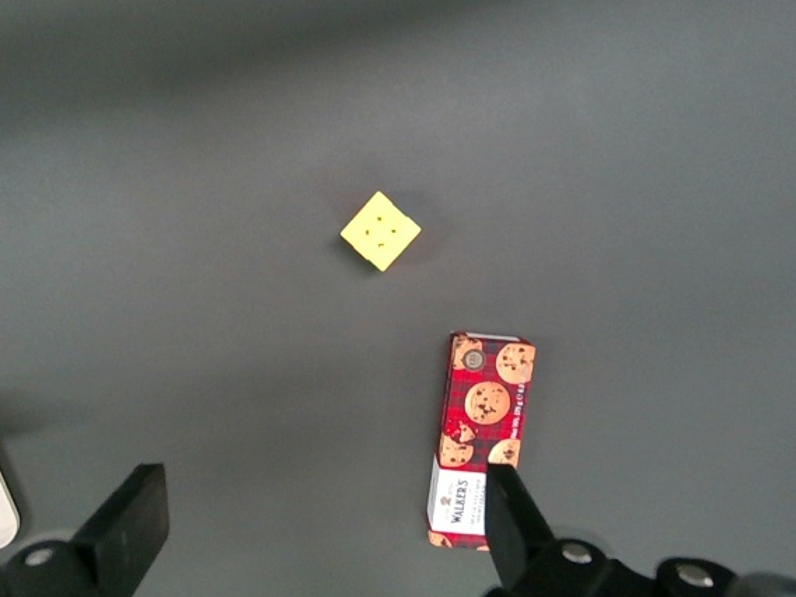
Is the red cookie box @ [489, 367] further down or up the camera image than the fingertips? The red cookie box @ [489, 367] is further up in the camera image.
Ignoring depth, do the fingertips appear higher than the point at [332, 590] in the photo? Yep.
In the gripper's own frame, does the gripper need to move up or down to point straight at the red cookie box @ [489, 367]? It's down in the gripper's frame.
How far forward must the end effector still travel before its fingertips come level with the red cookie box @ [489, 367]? The red cookie box @ [489, 367]: 40.3 centimetres.
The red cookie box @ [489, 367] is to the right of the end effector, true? yep
